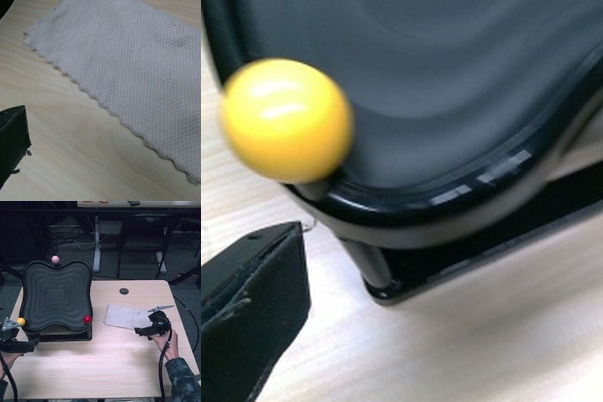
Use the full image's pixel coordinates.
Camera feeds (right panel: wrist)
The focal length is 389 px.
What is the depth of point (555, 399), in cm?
18.9
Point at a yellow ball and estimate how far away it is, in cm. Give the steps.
Location: (286, 118)
Opposite edges: (267, 177), (304, 65)
Size in pixels = sqrt((304 - 267)^2 + (177 - 65)^2) = 118 px
True size: about 2.9 cm
Distance from the camera = focal length * true size / size in pixels = 389 * 2.9 / 118 = 9.6 cm
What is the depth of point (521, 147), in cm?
12.5
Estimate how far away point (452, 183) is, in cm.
11.9
